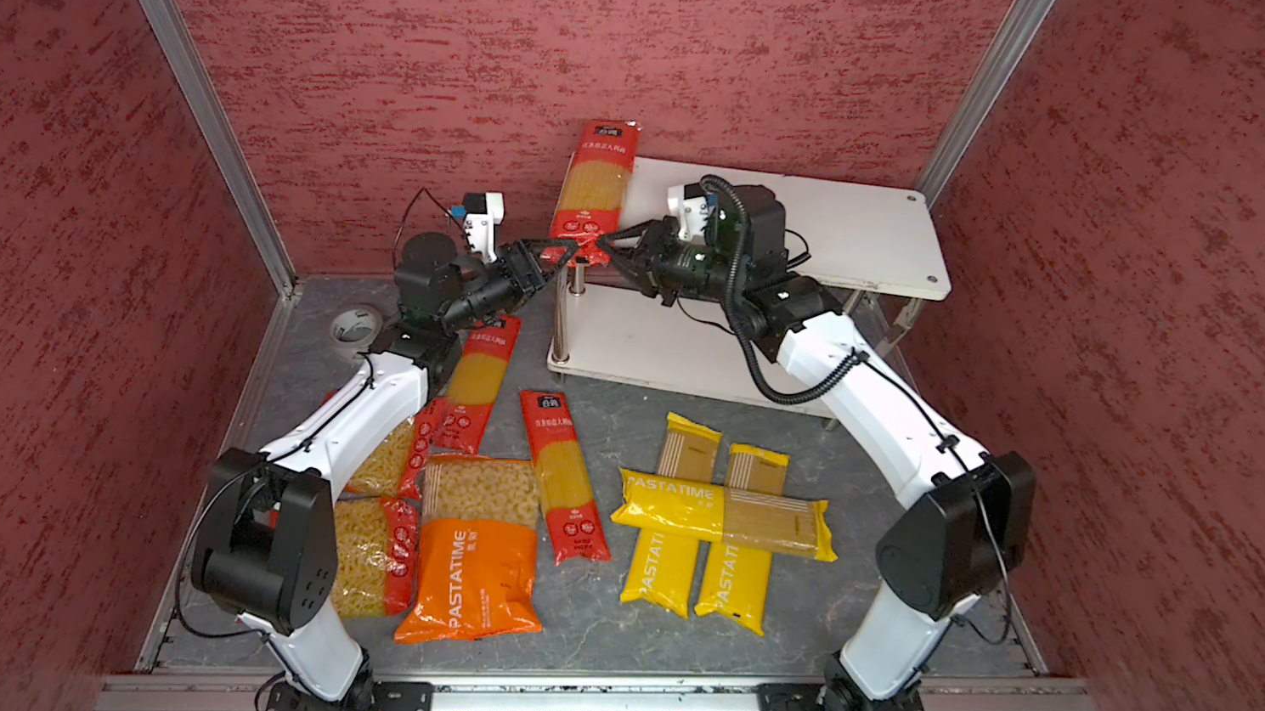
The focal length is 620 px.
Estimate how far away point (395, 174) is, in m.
1.07
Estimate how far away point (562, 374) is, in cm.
104.9
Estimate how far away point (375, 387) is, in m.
0.58
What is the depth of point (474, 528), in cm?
86.5
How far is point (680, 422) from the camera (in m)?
1.01
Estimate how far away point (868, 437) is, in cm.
52.3
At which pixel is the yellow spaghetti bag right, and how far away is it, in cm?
(734, 580), 84.7 cm
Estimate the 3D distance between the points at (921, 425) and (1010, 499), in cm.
7.7
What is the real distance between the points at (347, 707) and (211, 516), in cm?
31.4
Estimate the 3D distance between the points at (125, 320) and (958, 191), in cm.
127.5
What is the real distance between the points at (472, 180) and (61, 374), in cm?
64.5
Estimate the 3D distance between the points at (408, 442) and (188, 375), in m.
0.35
